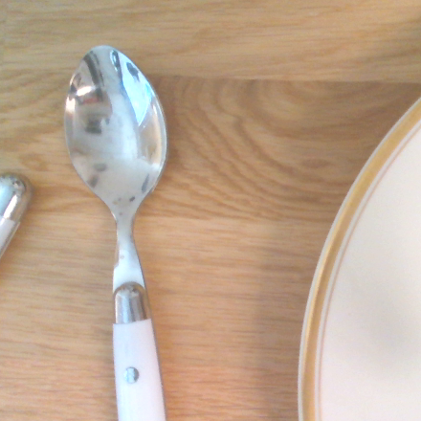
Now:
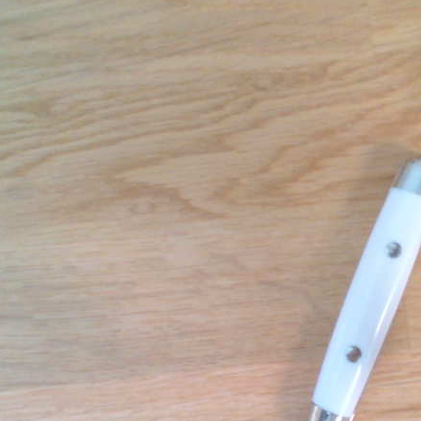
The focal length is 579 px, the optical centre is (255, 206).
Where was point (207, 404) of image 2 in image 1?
out of view
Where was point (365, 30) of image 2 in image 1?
out of view
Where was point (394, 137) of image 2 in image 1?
[7, 153]
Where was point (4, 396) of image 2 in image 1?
out of view
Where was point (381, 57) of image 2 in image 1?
[8, 74]
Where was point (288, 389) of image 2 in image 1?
out of view
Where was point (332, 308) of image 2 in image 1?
out of view
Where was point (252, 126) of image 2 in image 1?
out of view
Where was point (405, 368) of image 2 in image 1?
out of view
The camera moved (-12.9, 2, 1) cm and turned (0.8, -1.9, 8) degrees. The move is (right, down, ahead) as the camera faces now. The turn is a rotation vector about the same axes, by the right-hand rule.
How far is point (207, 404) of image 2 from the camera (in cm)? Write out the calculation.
Same point in image 1: out of view, so can't triangulate
Depth ≈ 19.5 cm
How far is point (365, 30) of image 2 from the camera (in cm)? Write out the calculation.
Same point in image 1: out of view, so can't triangulate
Depth ≈ 20.2 cm
